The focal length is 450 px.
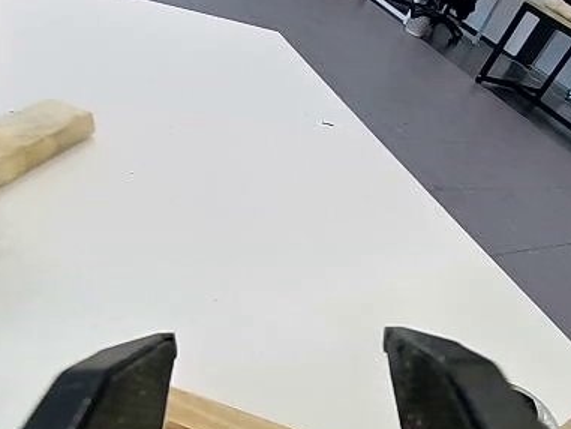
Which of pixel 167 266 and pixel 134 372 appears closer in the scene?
pixel 134 372

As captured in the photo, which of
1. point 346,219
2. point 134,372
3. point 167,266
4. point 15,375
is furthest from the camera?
point 346,219

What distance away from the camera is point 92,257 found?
261 millimetres

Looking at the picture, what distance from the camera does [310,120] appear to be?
1.650 feet

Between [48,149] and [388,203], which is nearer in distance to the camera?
[48,149]

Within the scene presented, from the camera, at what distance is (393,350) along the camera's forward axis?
0.093m

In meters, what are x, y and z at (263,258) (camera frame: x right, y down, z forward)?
(-0.015, 0.030, 0.305)

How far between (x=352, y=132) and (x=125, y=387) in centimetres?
46.8

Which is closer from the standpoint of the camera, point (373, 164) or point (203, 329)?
point (203, 329)

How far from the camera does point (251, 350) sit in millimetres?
240

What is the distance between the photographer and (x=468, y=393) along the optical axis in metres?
0.063

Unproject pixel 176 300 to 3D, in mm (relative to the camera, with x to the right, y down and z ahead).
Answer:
(-62, 49, 253)

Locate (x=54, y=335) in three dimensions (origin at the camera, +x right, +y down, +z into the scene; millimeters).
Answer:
(-111, 58, 214)

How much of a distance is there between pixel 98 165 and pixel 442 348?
11.96 inches

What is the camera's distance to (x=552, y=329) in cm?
35.0

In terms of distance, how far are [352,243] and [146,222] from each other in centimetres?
15.4

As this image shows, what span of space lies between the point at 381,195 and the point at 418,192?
54mm

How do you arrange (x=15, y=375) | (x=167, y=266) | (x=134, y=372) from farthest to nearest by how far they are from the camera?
(x=167, y=266) → (x=15, y=375) → (x=134, y=372)

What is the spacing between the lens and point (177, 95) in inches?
17.93

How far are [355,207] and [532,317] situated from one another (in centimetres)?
16.8

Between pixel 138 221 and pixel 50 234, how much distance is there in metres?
0.052

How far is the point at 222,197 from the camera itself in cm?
34.7

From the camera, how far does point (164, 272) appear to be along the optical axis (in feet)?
0.880
